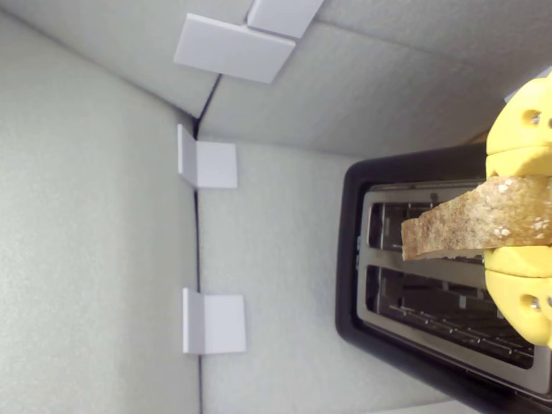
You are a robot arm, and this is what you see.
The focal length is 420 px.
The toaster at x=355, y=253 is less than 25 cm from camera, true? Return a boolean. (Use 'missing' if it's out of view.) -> false
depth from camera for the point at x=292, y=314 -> approx. 62.4 cm
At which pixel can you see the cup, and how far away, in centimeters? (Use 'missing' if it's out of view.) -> missing
